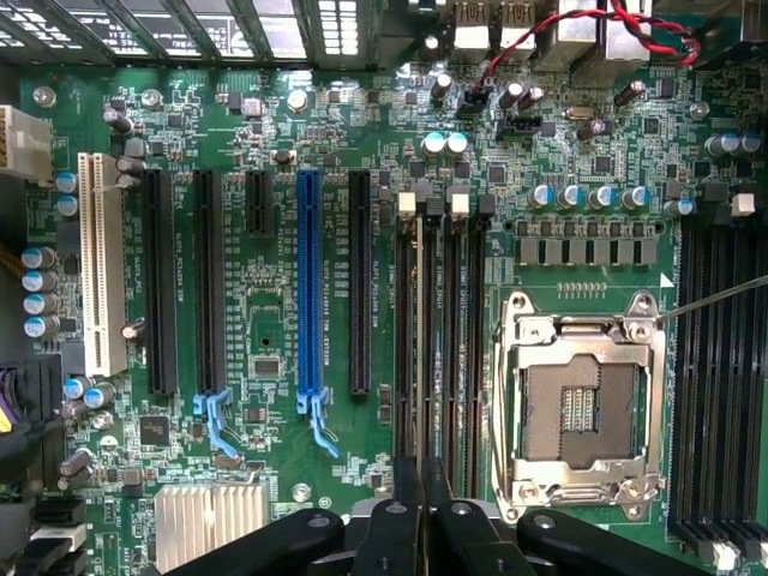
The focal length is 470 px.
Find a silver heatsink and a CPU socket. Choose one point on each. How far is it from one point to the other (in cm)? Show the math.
Silver heatsink: pixel (198, 519), depth: about 19.7 cm
CPU socket: pixel (577, 413), depth: about 20.7 cm
Difference across the image: about 16.9 cm
Depth difference = 20.7 - 19.7 = 1.0 cm
Distance = sqrt(difference across the image^2 + depth difference^2) = sqrt(16.9^2 + 1.0^2) = 16.9 cm
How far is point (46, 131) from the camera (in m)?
0.186
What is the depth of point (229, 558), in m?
0.085
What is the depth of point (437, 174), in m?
0.199
